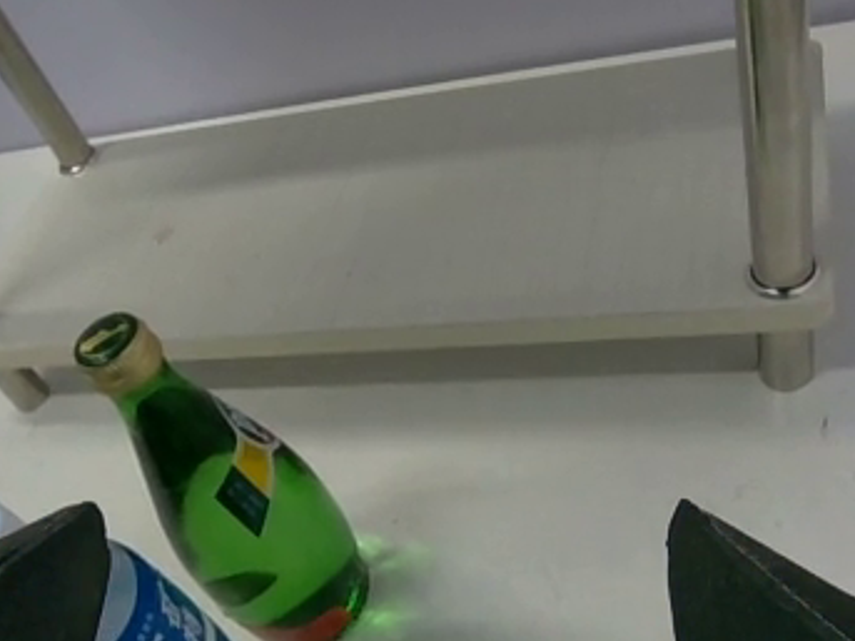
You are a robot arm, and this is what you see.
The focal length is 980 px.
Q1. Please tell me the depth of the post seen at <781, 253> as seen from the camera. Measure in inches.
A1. Somewhere near 15.7 in.

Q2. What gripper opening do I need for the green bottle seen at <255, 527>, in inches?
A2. Probably around 2.1 in.

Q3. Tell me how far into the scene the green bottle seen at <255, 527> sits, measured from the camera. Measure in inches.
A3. I'd estimate 15.1 in.

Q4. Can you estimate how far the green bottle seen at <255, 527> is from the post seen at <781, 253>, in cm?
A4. My estimate is 23.9 cm.

